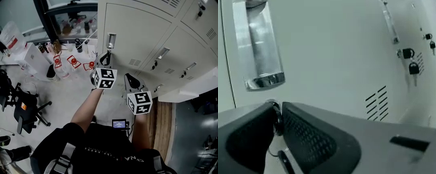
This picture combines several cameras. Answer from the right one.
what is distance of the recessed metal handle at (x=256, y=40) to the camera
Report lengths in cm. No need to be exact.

Roughly 11 cm

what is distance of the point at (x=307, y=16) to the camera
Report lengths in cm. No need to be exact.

Roughly 14 cm

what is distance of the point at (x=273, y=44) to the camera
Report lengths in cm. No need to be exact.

Roughly 12 cm

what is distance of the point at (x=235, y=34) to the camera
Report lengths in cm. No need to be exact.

Roughly 9 cm

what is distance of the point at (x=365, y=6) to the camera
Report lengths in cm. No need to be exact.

Roughly 21 cm

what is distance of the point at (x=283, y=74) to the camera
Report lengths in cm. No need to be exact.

Roughly 13 cm

